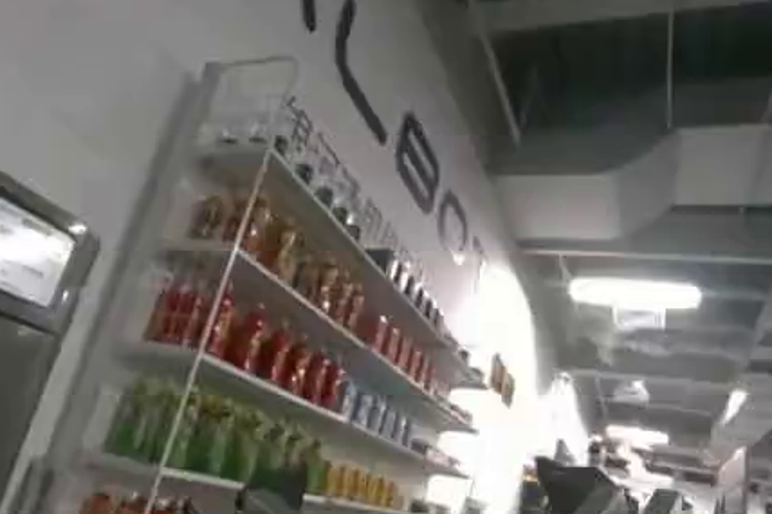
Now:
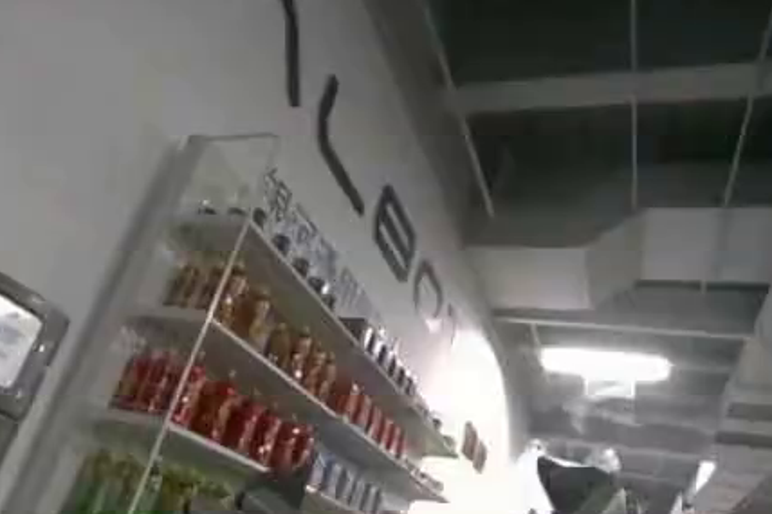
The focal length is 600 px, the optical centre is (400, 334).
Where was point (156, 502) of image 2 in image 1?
[194, 430]
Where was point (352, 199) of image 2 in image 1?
[374, 127]
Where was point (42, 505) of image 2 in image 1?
[88, 434]
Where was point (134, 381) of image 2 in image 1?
[166, 313]
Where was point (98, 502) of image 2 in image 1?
[140, 430]
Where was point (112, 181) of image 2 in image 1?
[131, 112]
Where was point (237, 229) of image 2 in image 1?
[259, 159]
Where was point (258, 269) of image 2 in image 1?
[282, 200]
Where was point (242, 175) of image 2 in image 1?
[261, 104]
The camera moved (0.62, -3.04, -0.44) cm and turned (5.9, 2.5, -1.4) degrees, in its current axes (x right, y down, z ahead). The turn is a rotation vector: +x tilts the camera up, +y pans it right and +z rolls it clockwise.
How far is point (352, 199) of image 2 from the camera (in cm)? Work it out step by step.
Same point in image 1: (374, 127)
Lens distortion: small
Without the rotation = (374, 127) rotated by (-5.9, -2.5, 1.4) degrees = (353, 193)
Shift in y = 193 - 199 = -6 px, too small to triangulate
Depth by eye ≈ 324.0 cm
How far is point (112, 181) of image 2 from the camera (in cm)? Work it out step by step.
Same point in image 1: (131, 112)
Lens distortion: small
Without the rotation = (131, 112) rotated by (-5.9, -2.5, 1.4) degrees = (113, 170)
Shift in y = 170 - 181 = -11 px
Pixels from centre = 170 - 334 = -164 px
Depth = (focal length · move down - pixels from centre · move ahead) / shift = (600 · (-3.04) - (-164) · (-0.44)) / (-11) = (-1824 - 72.16) / (-11) = -1896.16 / (-11) = 172.4 cm
